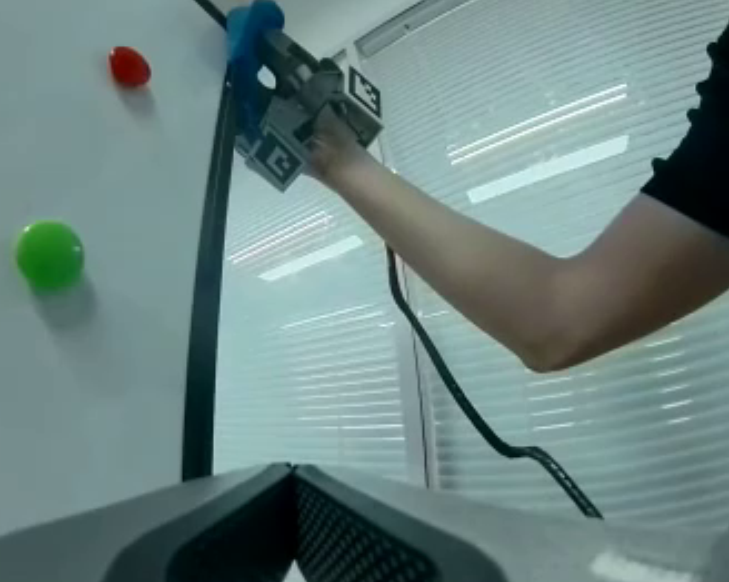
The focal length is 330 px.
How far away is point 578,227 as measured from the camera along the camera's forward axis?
517mm

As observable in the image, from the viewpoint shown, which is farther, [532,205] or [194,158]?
[532,205]

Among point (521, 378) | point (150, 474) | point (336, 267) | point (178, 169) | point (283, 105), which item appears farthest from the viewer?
point (336, 267)

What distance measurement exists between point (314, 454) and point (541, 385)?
0.428 meters

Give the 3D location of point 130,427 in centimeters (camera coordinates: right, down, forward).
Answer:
(-11.7, 7.2, 13.7)

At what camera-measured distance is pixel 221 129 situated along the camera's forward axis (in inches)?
9.69

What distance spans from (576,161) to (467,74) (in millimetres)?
316

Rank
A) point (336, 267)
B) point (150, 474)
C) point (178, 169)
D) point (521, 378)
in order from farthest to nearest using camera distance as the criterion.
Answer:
1. point (336, 267)
2. point (521, 378)
3. point (178, 169)
4. point (150, 474)

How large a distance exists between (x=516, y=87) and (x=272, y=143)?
59.0cm

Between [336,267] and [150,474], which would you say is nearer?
[150,474]

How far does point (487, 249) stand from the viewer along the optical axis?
1.038 ft

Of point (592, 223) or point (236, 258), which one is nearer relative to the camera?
point (592, 223)

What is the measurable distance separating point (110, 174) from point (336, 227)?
0.593 m

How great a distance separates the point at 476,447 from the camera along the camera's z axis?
1.649 ft

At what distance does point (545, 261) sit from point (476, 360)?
0.268 m

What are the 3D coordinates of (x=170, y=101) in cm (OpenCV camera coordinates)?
(-14.0, -14.7, 20.4)

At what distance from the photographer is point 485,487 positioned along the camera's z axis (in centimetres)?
47.8

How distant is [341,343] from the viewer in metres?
0.662

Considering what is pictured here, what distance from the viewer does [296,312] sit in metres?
0.733

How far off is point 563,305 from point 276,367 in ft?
1.931

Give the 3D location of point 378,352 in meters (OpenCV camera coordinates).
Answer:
(0.028, 0.113, 0.622)

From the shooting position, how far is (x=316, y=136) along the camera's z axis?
1.024 ft

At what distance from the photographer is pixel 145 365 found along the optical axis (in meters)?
0.153
